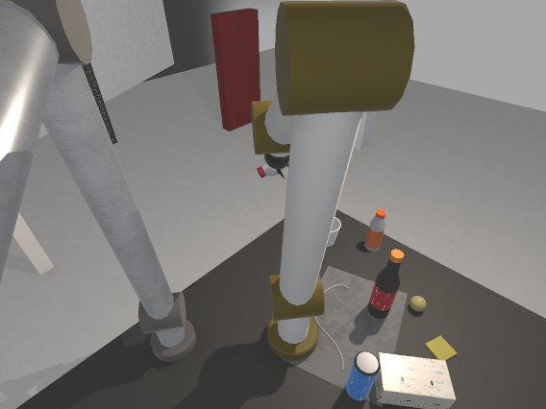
Q1. Depth comparison between the point at <44, 222> and the tile at <440, 348>: which is farther?
A1. From the camera's viewpoint, the farther of the point at <44, 222> and the tile at <440, 348> is the point at <44, 222>.

Q2. Camera-to-box at <413, 382> range, in inches?
A2. Seen from the camera, the box at <413, 382> lies at a depth of 27.6 inches.

Q3. Report the depth value at the bottle at <385, 286>. Report lengths in inches.
A3. The distance from the camera to the bottle at <385, 286> is 32.2 inches.

Q4. Can you tell how far the point at <194, 331> is from the camera, in inches?
A4. The z-distance from the camera to the point at <194, 331> is 33.6 inches.

Q5. What is the distance between the camera and the point at <61, 218>, in inches?
A5. The point at <61, 218> is at a depth of 95.8 inches.

Q6. Between the bottle at <385, 286> and the point at <244, 338>, how far is it, in inches?
A6. The real-world distance between the point at <244, 338> and the bottle at <385, 286> is approximately 15.4 inches.

